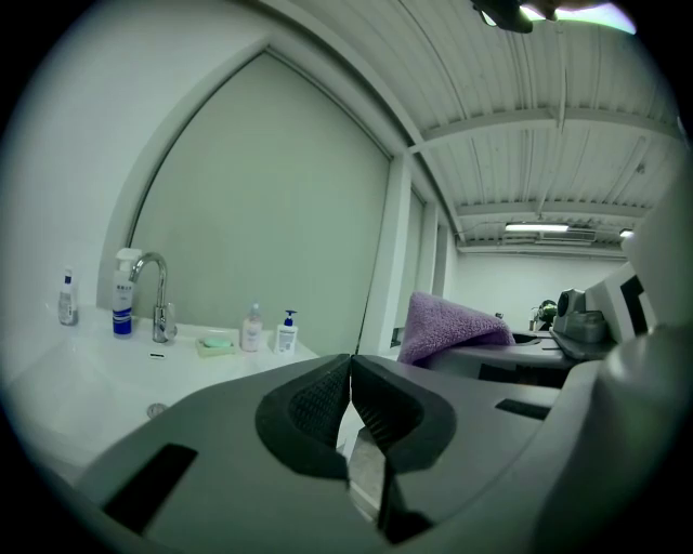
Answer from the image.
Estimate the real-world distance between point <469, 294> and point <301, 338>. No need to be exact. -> 381 cm
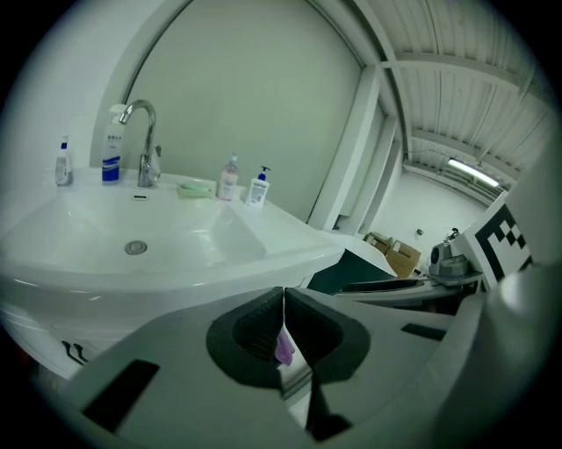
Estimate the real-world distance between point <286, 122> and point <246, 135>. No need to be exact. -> 29 cm
